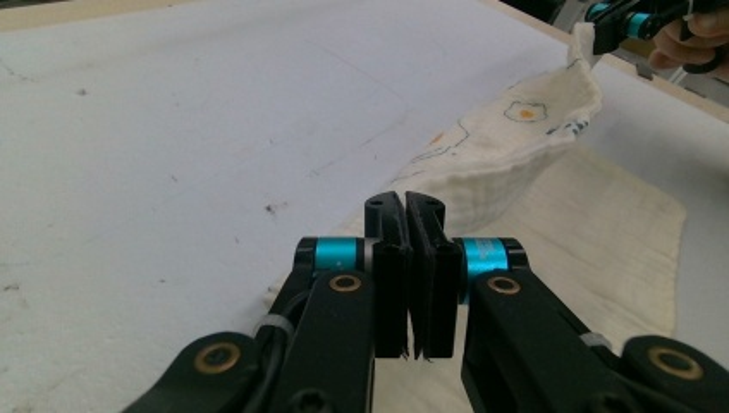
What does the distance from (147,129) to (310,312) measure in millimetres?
221

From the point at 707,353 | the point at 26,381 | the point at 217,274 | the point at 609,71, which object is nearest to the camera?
the point at 26,381

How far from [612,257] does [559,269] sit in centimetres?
4.8

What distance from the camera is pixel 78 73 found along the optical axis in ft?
0.834

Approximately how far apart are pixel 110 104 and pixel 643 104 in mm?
520

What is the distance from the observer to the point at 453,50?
408 millimetres

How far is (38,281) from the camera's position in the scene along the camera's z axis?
0.523ft

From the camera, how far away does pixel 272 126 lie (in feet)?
0.853

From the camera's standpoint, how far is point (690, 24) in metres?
0.275

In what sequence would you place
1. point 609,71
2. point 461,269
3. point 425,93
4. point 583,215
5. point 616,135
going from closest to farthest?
1. point 461,269
2. point 583,215
3. point 425,93
4. point 616,135
5. point 609,71

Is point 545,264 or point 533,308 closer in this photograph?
point 533,308

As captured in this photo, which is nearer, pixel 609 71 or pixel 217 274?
pixel 217 274

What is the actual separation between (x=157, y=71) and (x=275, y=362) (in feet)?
0.935

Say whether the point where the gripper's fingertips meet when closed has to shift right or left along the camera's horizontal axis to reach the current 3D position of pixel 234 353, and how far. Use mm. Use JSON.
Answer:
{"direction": "left", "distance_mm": 30}

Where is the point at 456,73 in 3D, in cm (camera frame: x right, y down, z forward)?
(9.2, -13.4, 37.4)

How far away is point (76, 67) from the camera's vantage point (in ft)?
0.844

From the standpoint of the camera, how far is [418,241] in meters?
0.089

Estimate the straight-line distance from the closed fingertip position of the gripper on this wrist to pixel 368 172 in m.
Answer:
0.138

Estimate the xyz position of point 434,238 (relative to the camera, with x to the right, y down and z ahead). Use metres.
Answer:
(0.016, 0.007, 0.086)

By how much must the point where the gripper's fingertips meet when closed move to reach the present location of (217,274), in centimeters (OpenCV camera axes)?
(-8.0, 2.5, 6.5)

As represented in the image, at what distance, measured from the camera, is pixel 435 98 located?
0.332 metres

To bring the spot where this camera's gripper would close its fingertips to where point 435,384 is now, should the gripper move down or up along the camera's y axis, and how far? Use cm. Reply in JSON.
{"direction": "down", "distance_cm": 7.2}

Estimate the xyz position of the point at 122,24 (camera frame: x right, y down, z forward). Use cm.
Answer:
(-20.1, -15.1, 30.7)

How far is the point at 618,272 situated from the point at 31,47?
427 mm

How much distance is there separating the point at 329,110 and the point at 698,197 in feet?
1.054

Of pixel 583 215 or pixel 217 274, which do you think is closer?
pixel 217 274

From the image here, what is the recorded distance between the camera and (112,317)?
156 millimetres
